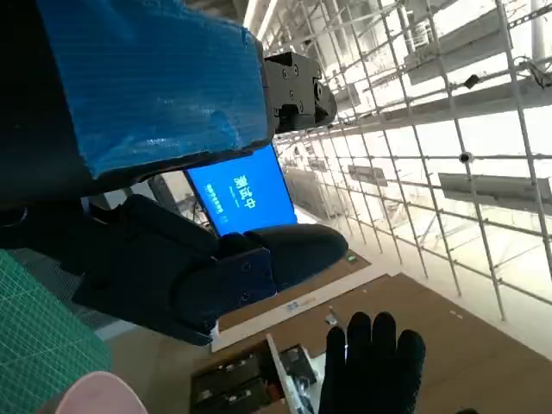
Input: Say whether the spot at pixel column 524, row 74 is located less than 1.4 m from the camera that shot this. Write 1 for yes and 0 for no.
Output: 0
Input: What's the z-distance of the spot at pixel column 323, row 203 from the camera?
Output: The camera is separated from the spot at pixel column 323, row 203 by 5.17 m.
Input: Is the separation between the spot at pixel column 311, row 329 and the camera under 5.6 m? Write 1 for yes and 0 for no.
Output: 1
